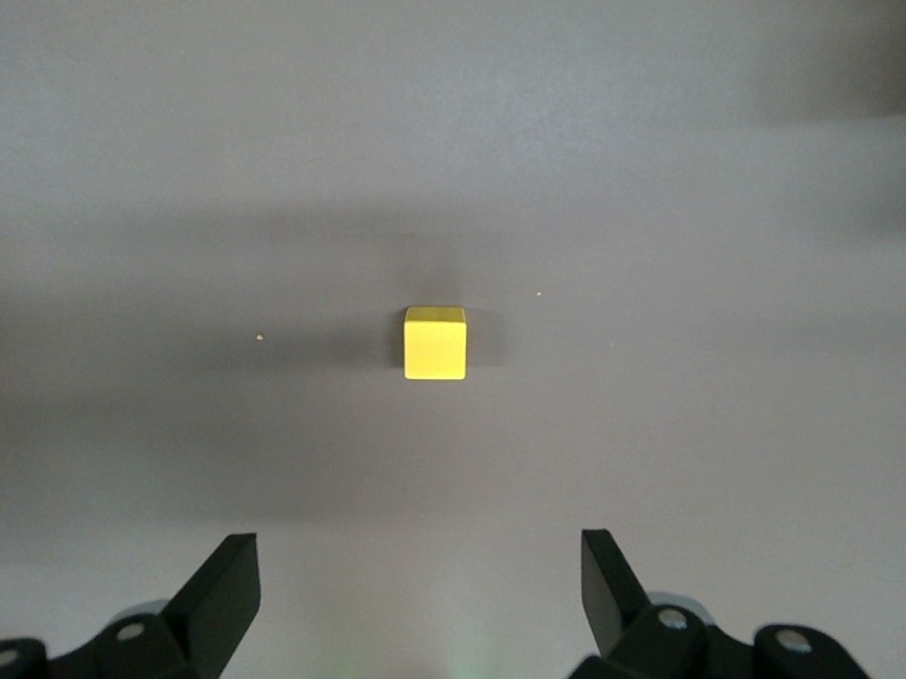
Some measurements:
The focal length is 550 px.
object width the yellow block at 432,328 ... 5 centimeters.
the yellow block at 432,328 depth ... 44 centimeters.
